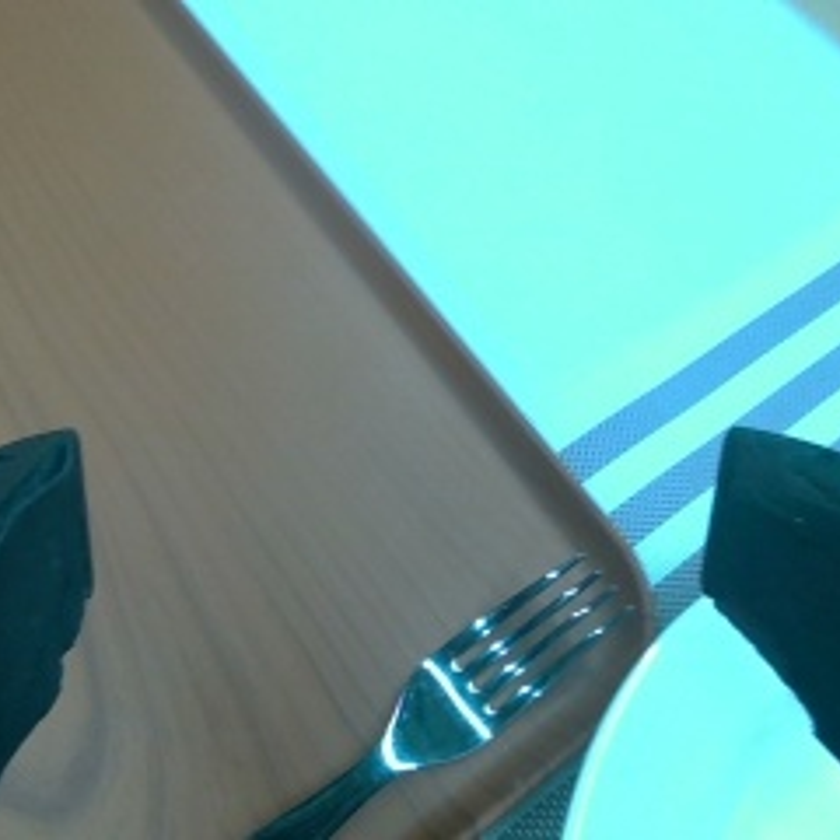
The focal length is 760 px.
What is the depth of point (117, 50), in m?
0.280
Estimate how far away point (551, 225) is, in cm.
26.8
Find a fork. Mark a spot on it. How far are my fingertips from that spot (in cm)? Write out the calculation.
Where the fingertips would meet: at (388, 464), depth ≈ 11.2 cm
Fork: at (481, 680), depth ≈ 19.6 cm
Ahead = object depth − fingertip depth = 19.6 − 11.2 = 8.4 cm
Right of the fingertips ≈ 3.1 cm
Down from the fingertips ≈ 6.1 cm
Total distance = √(ahead² + right² + down²) = √(8.4² + 3.1² + 6.1²) = 10.8 cm
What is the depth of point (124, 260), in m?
0.241
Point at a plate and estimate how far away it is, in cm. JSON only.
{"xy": [712, 764], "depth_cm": 16.8}
